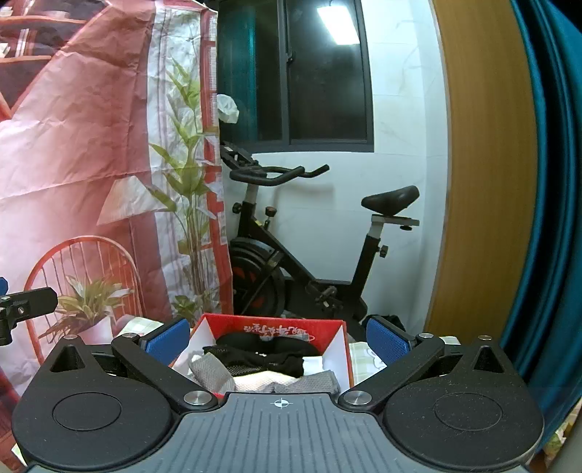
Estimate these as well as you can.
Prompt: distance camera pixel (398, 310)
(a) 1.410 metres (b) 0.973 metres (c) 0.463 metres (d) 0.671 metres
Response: a

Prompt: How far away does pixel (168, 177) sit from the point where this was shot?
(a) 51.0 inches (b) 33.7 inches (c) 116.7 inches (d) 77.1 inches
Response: b

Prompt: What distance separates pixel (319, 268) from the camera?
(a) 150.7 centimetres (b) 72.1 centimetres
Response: a

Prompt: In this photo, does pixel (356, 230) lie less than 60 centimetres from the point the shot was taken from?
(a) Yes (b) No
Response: b

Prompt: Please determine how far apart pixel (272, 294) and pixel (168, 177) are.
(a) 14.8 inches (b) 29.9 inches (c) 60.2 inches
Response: b

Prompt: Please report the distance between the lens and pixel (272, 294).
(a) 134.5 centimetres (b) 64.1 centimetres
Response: a

